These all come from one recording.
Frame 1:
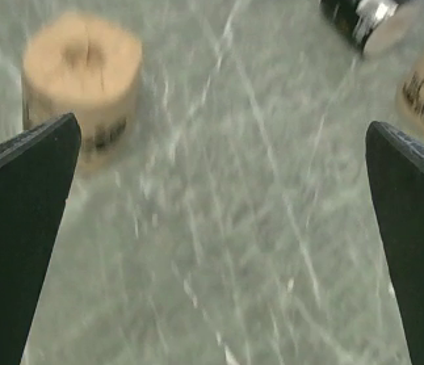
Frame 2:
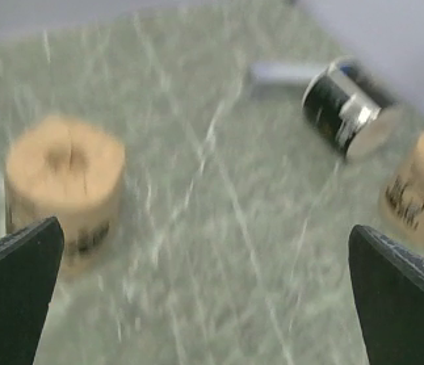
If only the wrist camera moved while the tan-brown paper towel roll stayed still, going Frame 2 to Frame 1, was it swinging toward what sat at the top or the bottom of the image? the bottom
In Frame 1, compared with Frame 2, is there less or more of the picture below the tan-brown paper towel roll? more
